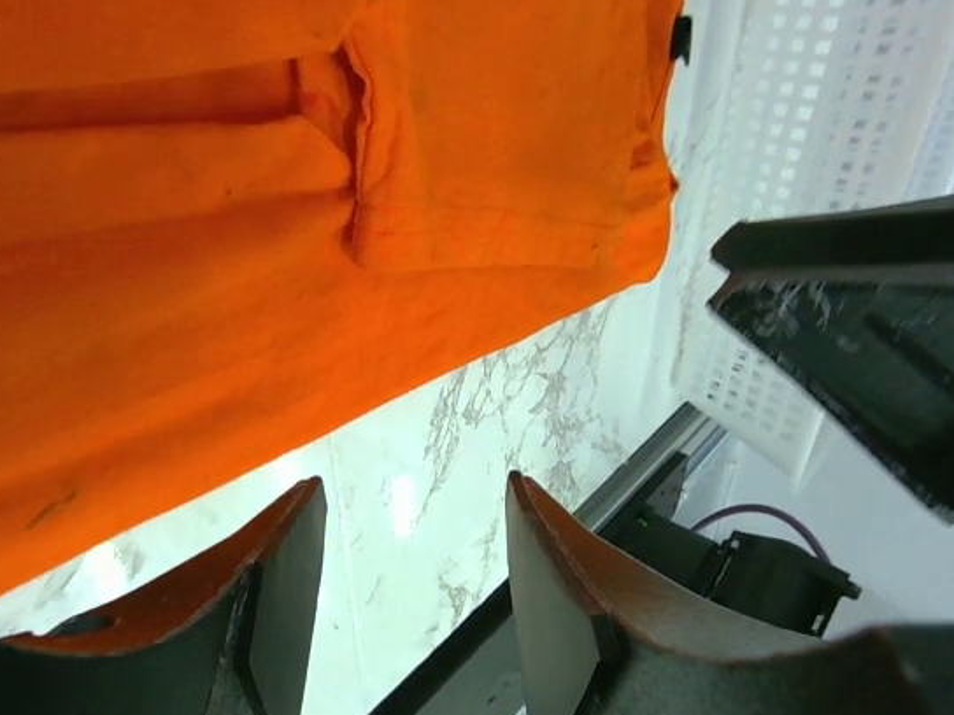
- Suppose the white perforated basket near (839, 97) gets bumped leftward in the photo. Does that move it toward the centre?
= yes
- A hand reaching in from which edge of the photo is less likely to knock the white perforated basket near (839, 97), left or right?
= left
